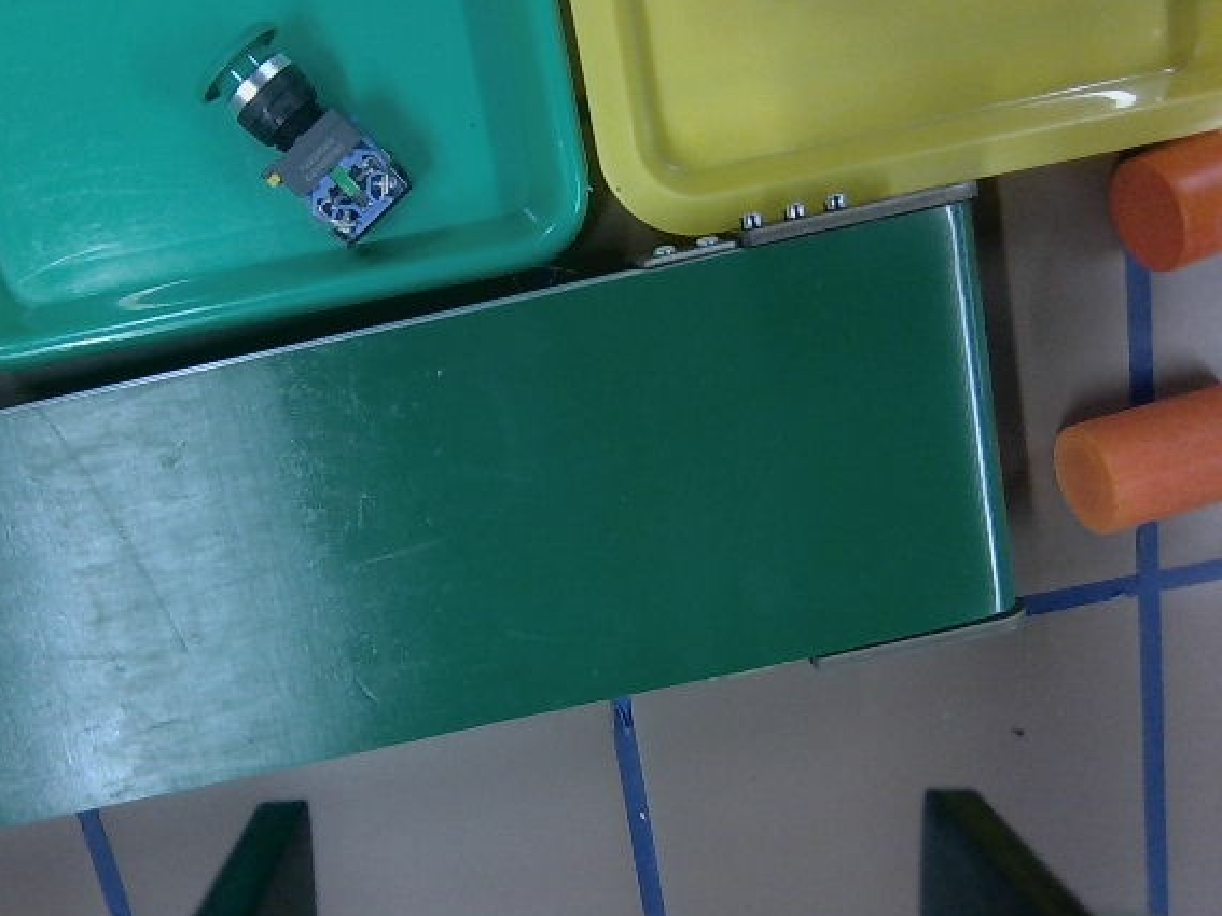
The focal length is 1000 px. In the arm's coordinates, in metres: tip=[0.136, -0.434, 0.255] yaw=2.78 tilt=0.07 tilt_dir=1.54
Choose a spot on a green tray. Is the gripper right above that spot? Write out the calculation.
Green tray: at (80, 207)
Going straight down, the gripper lands at: (559, 526)
Gap right in the picture ≈ -0.181 m
Gap up in the picture ≈ 0.117 m
Picture right, in the arm's axes = (cos(yaw), sin(yaw)) = (cos(2.78), sin(2.78)) = (-0.935, 0.354)
Picture up, in the arm's axes = (-sin(yaw), cos(yaw)) = (-0.354, -0.935)
Move = gap right × picture right + gap up × picture up = -0.181 × (-0.935, 0.354) + 0.117 × (-0.354, -0.935) = (0.128, -0.173) m
Target = tip + move = (0.136, -0.434) + (0.128, -0.173) = (0.264, -0.607) m
Length of the move = √(0.128² + (-0.173)²) = 0.215 m
Lined up (within 0.02 m)? 0.215 ≥ 0.02, so no
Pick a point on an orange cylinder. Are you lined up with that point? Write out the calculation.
Orange cylinder: at (1167, 188)
Going straight down, the gripper lands at: (559, 526)
Gap right in the picture ≈ 0.227 m
Gap up in the picture ≈ 0.113 m
Picture right, in the arm's axes = (cos(yaw), sin(yaw)) = (cos(2.78), sin(2.78)) = (-0.935, 0.354)
Picture up, in the arm's axes = (-sin(yaw), cos(yaw)) = (-0.354, -0.935)
Move = gap right × picture right + gap up × picture up = 0.227 × (-0.935, 0.354) + 0.113 × (-0.354, -0.935) = (-0.252, -0.025) m
Target = tip + move = (0.136, -0.434) + (-0.252, -0.025) = (-0.116, -0.459) m
Length of the move = √((-0.252)² + (-0.025)²) = 0.253 m
Lined up (within 0.02 m)? 0.253 ≥ 0.02, so no
